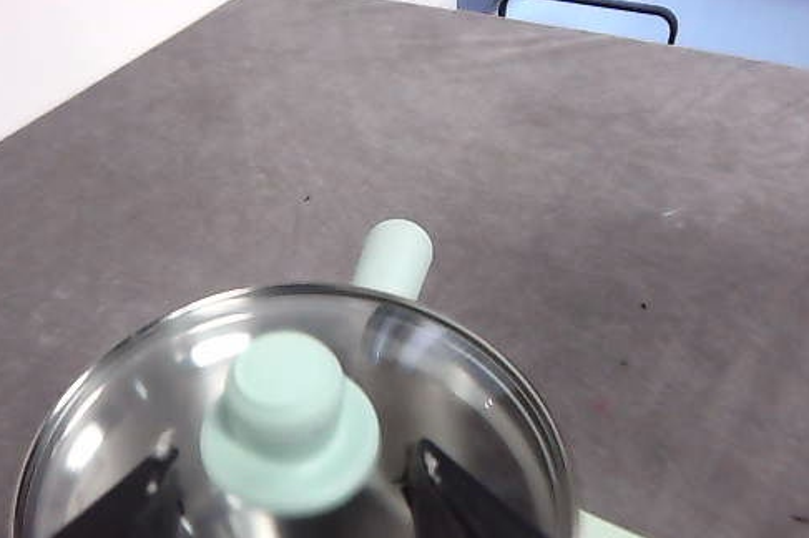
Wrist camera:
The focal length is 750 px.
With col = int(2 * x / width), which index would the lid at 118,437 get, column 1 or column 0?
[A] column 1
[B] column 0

[B]

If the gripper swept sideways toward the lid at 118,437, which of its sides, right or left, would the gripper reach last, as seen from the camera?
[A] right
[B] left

[B]

